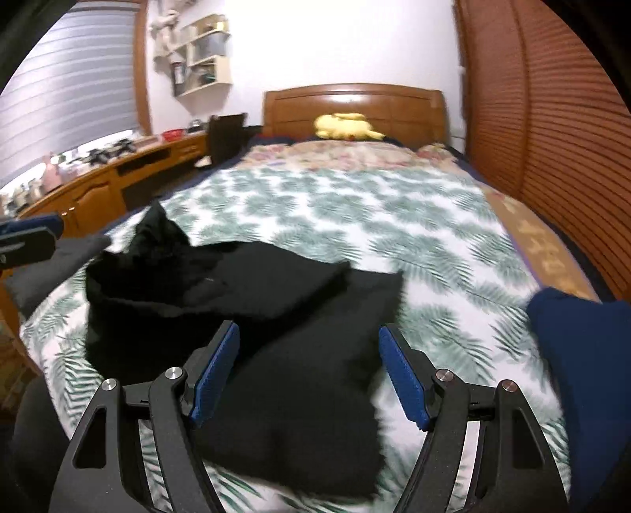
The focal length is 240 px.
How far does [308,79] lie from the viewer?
61.62 inches

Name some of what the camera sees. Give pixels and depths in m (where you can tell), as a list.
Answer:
- yellow plush toy (347, 126): 1.459 m
- wooden desk (99, 186)
- dark blue cloth (584, 375)
- wooden headboard (355, 103): 1.517 m

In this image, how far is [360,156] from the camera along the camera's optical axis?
49.04 inches

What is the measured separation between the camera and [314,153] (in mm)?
1404

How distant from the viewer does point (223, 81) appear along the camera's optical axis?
5.202 feet

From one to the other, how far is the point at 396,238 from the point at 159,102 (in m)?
2.311

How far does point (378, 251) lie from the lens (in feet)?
1.412

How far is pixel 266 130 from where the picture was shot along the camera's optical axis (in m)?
1.787

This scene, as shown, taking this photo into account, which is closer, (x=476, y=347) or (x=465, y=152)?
(x=476, y=347)

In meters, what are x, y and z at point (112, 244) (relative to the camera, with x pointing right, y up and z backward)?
(-0.581, 0.051, -0.541)

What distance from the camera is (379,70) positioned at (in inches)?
54.59

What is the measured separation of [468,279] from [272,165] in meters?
1.084

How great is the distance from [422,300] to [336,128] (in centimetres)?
149.5

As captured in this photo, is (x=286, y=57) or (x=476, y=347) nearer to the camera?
(x=476, y=347)

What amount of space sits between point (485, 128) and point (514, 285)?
1.168m

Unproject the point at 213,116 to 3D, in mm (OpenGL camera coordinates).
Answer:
(-562, 859, -1161)

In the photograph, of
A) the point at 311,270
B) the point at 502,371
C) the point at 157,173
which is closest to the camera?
the point at 502,371

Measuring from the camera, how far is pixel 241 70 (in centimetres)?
160.8
